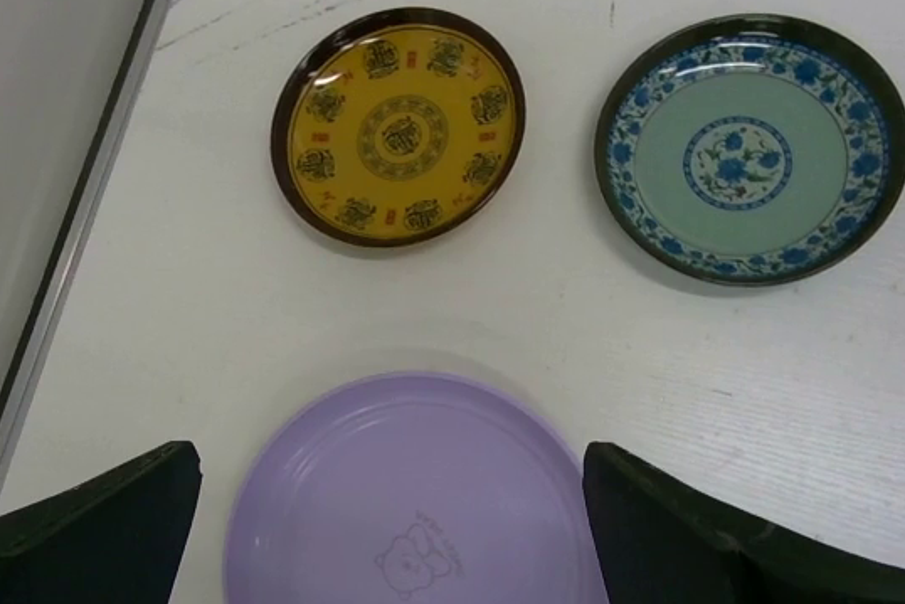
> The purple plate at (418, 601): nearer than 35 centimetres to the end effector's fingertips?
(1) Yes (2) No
1
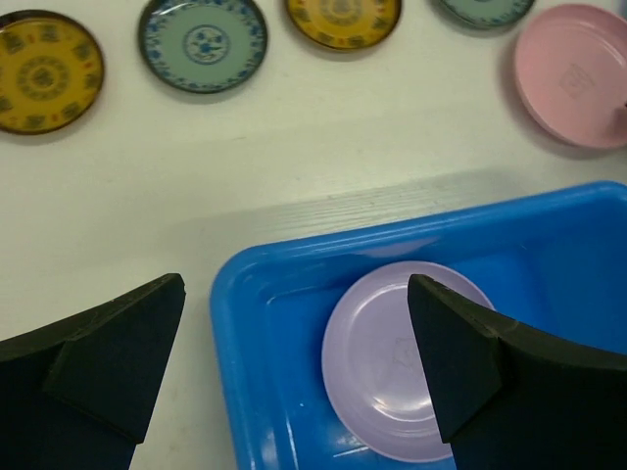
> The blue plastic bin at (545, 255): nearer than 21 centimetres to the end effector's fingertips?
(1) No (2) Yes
1
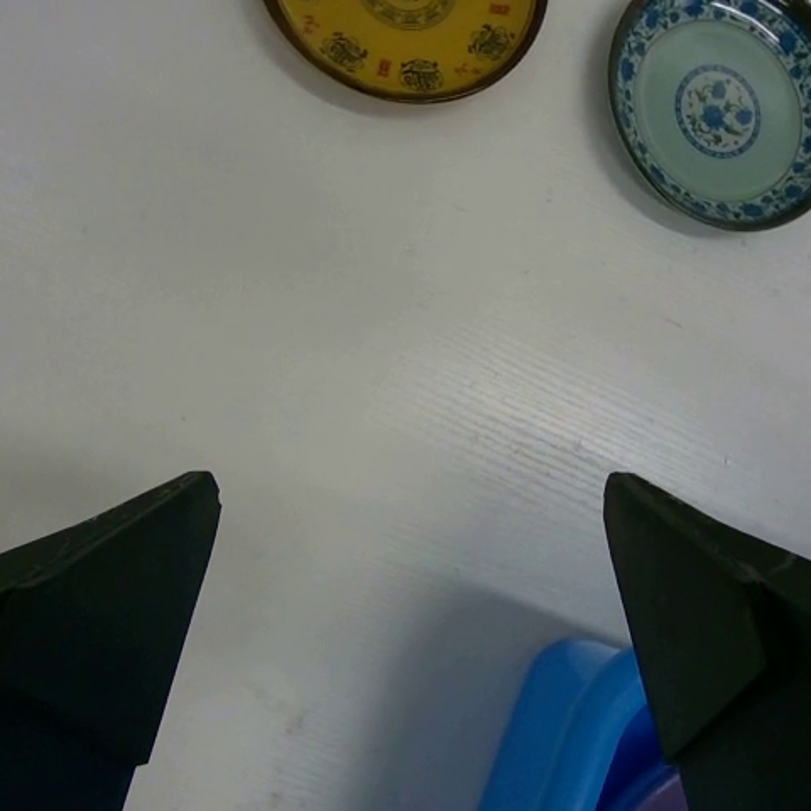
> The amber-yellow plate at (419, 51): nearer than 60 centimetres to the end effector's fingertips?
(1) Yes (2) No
1
